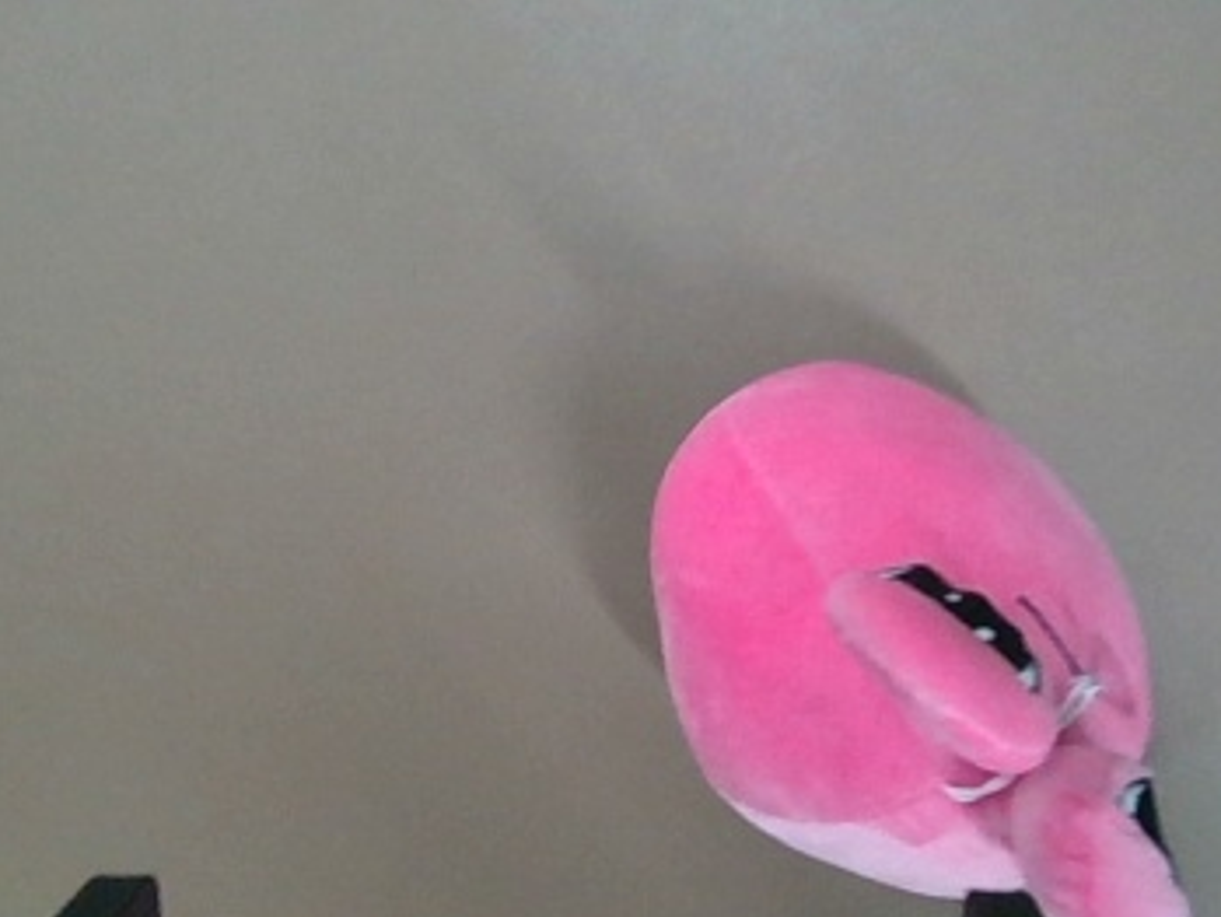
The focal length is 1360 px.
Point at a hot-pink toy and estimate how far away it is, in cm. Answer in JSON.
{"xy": [904, 652], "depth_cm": 32.6}
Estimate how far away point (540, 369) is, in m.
0.49
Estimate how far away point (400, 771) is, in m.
0.53
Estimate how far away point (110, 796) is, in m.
0.55
